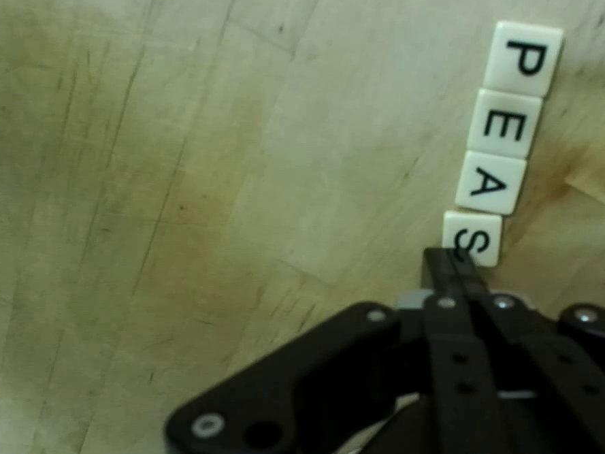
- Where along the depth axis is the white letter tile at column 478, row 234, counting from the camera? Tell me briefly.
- Approximately 16.8 cm.
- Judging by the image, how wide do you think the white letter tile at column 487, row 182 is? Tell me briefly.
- roughly 1.9 cm
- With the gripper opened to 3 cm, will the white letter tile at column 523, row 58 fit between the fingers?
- yes
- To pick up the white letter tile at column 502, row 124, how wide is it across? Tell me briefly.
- 1.9 cm, roughly.
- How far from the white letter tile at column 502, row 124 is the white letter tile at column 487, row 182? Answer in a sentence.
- It comes to 1.9 cm.
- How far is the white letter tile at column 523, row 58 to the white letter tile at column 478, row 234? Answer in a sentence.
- It's about 5.7 cm.
